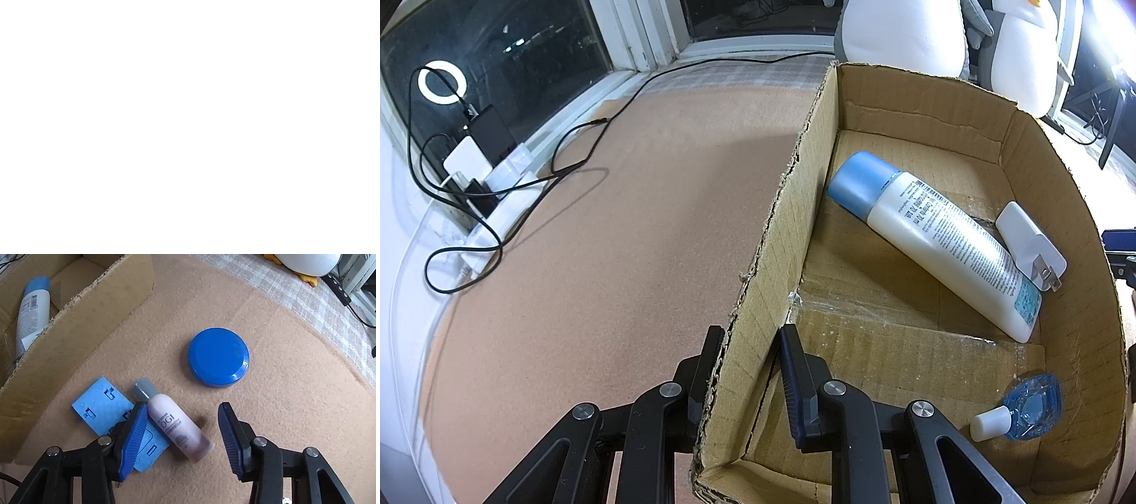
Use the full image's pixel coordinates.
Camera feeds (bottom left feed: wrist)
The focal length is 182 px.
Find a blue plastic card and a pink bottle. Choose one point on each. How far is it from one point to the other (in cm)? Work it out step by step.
Blue plastic card: pixel (101, 405), depth ≈ 12.7 cm
Pink bottle: pixel (176, 424), depth ≈ 11.5 cm
Gap in the image plane ≈ 5.9 cm
Depth gap = 12.7 − 11.5 = 1.2 cm
Straight-line distance = √(gap in the image plane² + depth gap²) = √(5.9² + 1.2²) = 6.0 cm
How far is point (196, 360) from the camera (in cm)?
14.0
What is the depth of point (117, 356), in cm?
15.4
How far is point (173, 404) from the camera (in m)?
0.124
